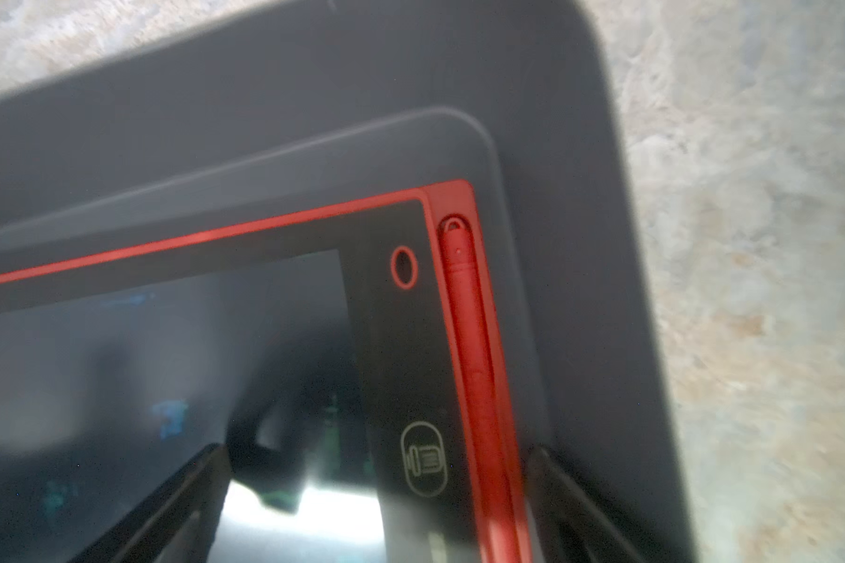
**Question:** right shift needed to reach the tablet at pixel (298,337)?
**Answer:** no

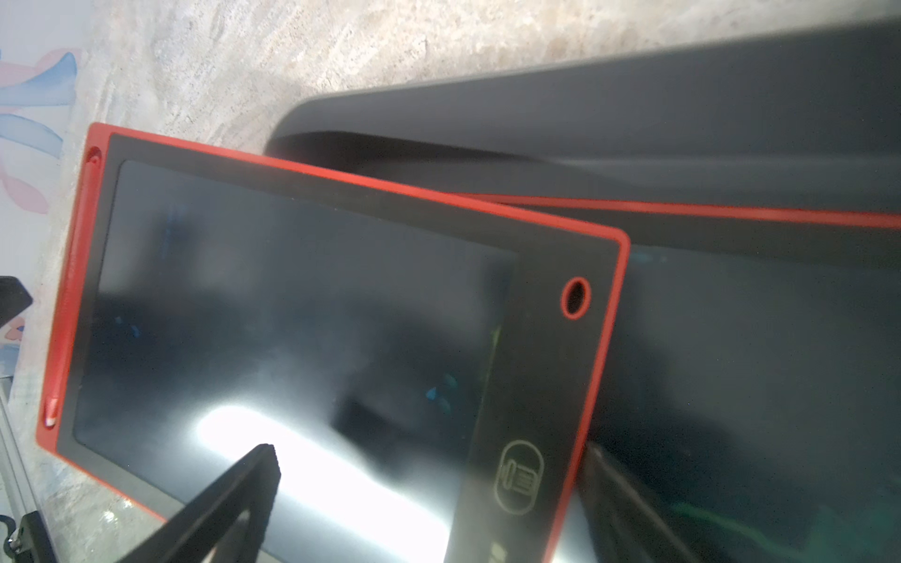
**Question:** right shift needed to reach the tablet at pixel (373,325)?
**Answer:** no

